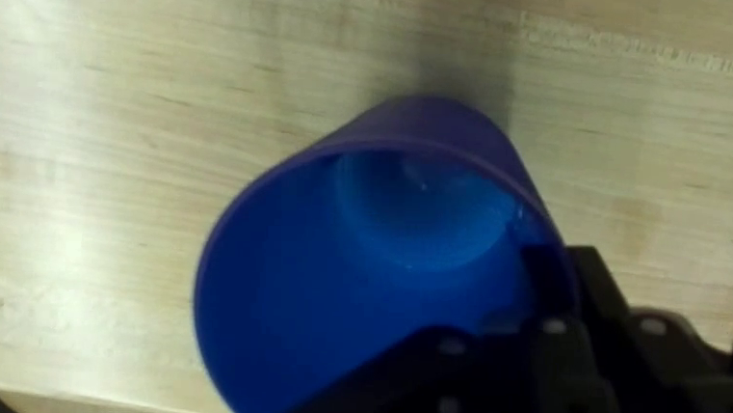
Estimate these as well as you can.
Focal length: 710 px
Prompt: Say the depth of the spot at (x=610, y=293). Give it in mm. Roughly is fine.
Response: around 139 mm

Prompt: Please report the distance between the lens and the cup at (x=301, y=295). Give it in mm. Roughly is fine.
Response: around 190 mm

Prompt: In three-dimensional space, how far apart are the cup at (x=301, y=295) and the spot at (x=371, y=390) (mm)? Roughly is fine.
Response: around 85 mm

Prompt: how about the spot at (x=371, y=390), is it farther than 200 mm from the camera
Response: no

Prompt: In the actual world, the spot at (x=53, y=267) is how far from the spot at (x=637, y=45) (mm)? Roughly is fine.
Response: around 227 mm

